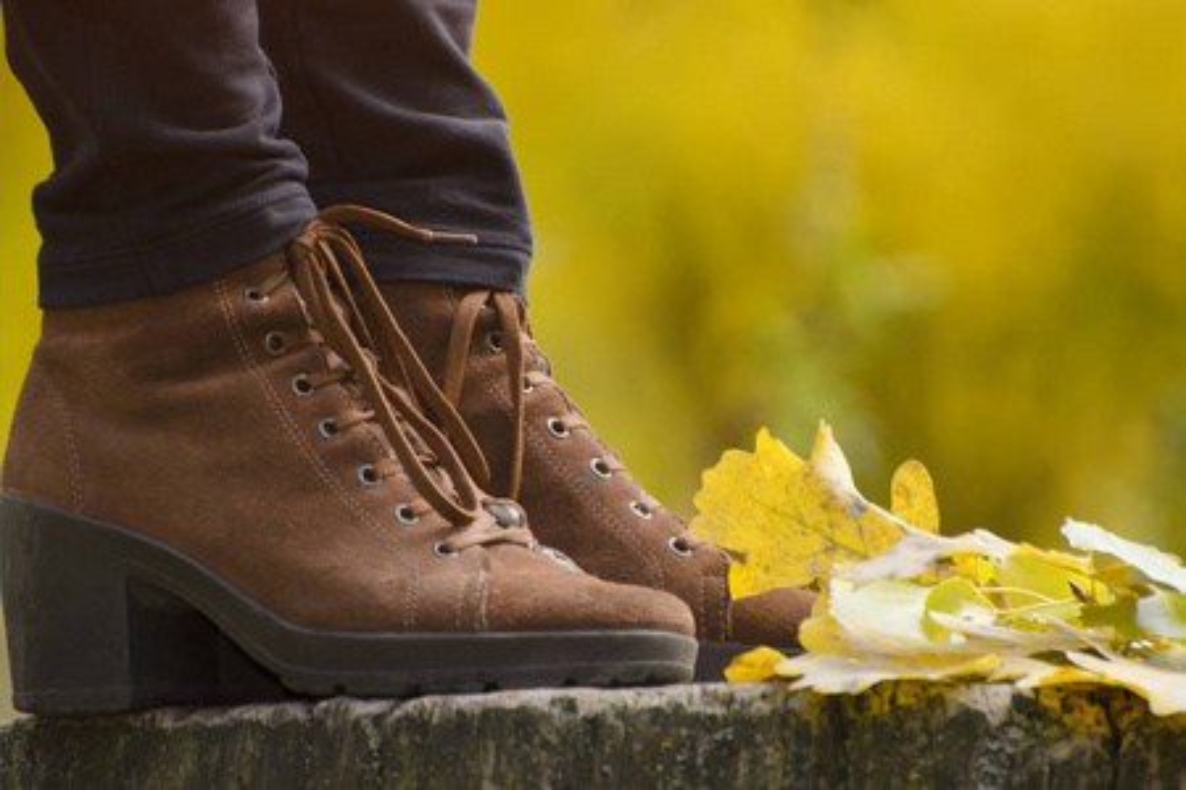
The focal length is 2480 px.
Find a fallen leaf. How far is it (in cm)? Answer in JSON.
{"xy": [876, 670], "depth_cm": 76.6}
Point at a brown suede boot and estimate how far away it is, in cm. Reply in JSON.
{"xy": [575, 470], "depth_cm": 97.0}
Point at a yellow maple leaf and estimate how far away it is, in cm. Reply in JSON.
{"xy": [789, 514], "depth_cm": 84.0}
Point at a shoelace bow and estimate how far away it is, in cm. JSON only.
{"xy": [401, 362], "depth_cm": 93.3}
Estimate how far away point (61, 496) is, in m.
0.898
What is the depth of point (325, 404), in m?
0.899
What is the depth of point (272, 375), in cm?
89.5
